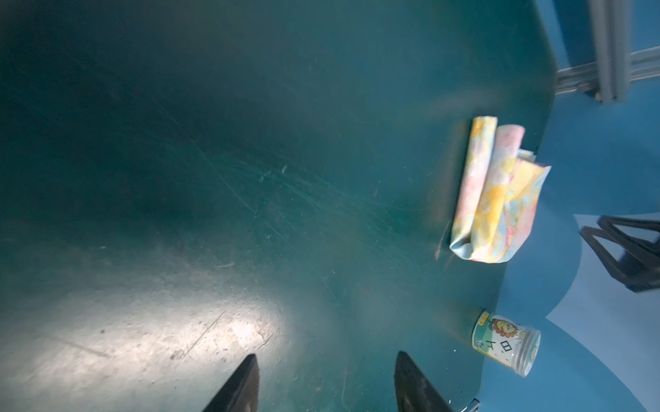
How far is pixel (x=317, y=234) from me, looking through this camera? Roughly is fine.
Estimated at 0.19 m.
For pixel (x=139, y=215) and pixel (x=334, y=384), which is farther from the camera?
Pixel (x=334, y=384) is further away.
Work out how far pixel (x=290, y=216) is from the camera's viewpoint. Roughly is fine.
The camera is 0.17 m from pixel (x=290, y=216).
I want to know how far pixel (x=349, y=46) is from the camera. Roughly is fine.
Close to 0.18 m.
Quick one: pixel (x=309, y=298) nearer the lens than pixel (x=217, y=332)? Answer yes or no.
no
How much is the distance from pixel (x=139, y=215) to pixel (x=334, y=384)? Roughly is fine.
Roughly 0.22 m in a straight line.
